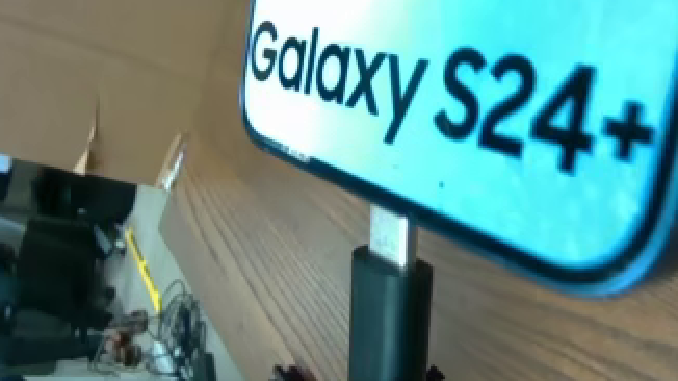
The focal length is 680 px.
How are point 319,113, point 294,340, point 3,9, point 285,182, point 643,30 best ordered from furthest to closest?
1. point 3,9
2. point 285,182
3. point 294,340
4. point 319,113
5. point 643,30

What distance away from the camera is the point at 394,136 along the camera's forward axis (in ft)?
0.258

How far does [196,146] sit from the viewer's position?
0.862 metres

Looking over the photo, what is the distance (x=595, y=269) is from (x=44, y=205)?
3.965 meters

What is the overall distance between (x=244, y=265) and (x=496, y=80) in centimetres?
63.7

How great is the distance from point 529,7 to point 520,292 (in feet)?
1.130

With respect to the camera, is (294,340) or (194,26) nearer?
(294,340)

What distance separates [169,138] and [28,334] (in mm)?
2921

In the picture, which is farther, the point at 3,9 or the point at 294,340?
the point at 3,9

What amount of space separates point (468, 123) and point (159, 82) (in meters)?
0.825

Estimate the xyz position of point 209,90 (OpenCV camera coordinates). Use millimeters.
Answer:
(-161, -126, 864)

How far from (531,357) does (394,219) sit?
0.320 m

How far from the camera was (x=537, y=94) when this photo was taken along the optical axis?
0.208 feet

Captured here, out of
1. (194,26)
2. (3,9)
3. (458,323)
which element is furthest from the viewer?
(194,26)

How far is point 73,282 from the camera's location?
3637mm

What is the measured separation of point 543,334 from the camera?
36.8cm

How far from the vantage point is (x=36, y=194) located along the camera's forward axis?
12.028 ft

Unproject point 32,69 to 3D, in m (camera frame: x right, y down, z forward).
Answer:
(-0.339, -0.135, 0.780)

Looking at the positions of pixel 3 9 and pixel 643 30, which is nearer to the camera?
pixel 643 30

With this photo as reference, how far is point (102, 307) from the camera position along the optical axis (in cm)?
366.4

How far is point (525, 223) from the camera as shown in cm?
6.4

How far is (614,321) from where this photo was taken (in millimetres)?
333

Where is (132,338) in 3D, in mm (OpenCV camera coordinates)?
(-970, 699, 3301)
